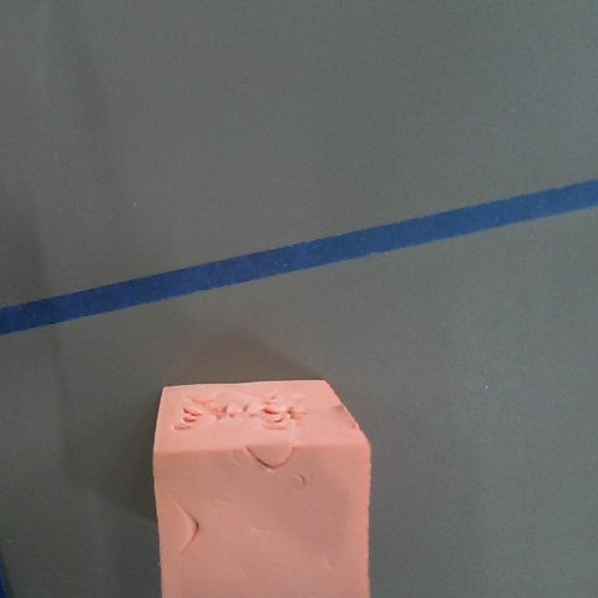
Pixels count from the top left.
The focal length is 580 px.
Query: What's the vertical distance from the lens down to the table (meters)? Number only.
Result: 0.210
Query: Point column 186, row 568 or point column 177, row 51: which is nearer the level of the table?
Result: point column 177, row 51
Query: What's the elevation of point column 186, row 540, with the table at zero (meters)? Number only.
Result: 0.060
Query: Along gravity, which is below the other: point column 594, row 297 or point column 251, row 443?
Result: point column 594, row 297
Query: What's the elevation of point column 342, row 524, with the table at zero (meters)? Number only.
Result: 0.060
